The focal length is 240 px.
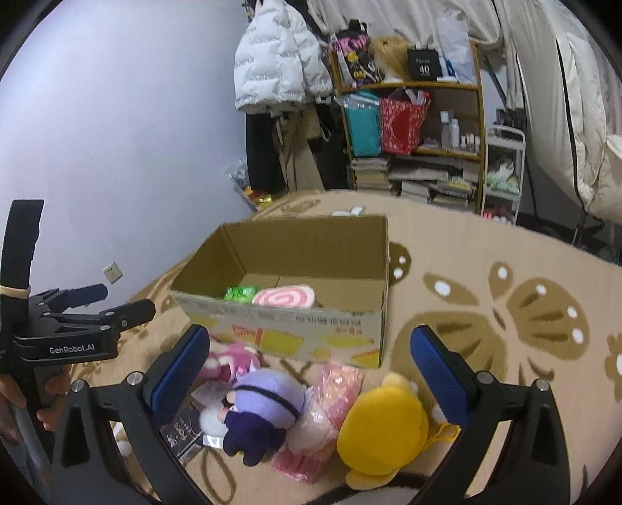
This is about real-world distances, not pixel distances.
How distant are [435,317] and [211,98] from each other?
1416 mm

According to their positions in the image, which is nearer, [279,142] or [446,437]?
[446,437]

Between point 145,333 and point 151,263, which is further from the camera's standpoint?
point 151,263

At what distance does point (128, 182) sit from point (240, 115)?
0.738 m

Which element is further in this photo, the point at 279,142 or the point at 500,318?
the point at 279,142

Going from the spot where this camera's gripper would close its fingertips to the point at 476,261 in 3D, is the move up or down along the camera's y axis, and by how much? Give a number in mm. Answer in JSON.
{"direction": "up", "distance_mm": 31}

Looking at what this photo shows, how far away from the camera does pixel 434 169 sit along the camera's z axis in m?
1.019

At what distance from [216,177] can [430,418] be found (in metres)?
1.383

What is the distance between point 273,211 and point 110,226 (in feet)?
2.901

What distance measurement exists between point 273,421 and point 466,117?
4.464 ft

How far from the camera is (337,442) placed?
167 millimetres

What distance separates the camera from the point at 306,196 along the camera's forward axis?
69.3 centimetres

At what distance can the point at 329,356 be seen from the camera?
241mm

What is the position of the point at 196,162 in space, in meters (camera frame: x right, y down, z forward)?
(-0.613, -0.511, 1.113)

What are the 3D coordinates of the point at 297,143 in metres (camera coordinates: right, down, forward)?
(-0.069, -0.593, 1.152)

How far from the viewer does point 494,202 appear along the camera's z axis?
882 millimetres

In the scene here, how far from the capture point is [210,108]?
1056 millimetres

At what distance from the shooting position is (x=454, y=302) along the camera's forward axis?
0.282m

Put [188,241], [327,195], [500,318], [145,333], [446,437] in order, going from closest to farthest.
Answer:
[446,437] < [500,318] < [145,333] < [327,195] < [188,241]

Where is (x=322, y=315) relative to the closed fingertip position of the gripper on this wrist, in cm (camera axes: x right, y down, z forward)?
(0.8, 1.0, 6.0)

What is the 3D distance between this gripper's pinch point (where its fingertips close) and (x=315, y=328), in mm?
81

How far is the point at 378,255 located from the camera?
1.020ft

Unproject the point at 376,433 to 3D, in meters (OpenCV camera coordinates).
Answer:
(0.055, 0.146, 0.154)

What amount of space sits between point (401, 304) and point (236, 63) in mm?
1107

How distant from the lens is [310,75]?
834 millimetres

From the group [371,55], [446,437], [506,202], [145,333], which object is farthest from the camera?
[506,202]

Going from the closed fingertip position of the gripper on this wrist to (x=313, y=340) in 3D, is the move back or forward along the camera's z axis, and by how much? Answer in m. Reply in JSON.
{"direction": "forward", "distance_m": 0.095}
